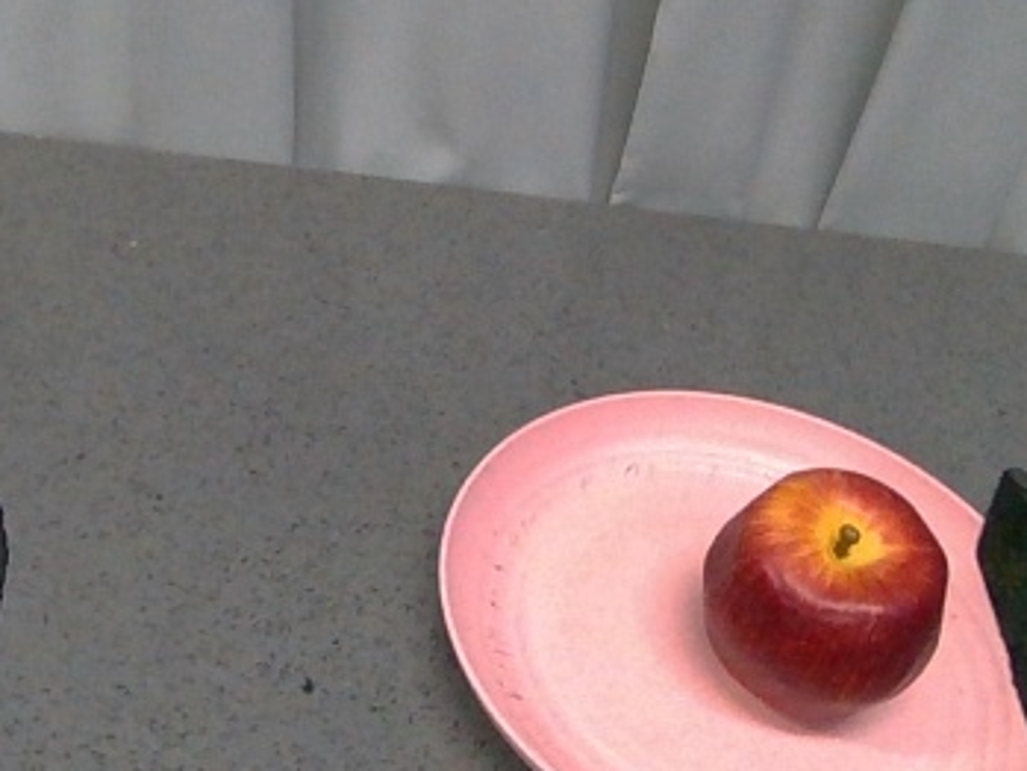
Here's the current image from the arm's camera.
**Question:** If you stood beside the camera facing the same way as the lens, which side is the apple at pixel x=828, y=572 on, left or right?
**Answer:** Right

**Question:** Does dragging the apple at pixel x=828, y=572 leftward take it away from the middle of the image?
**Answer:** No

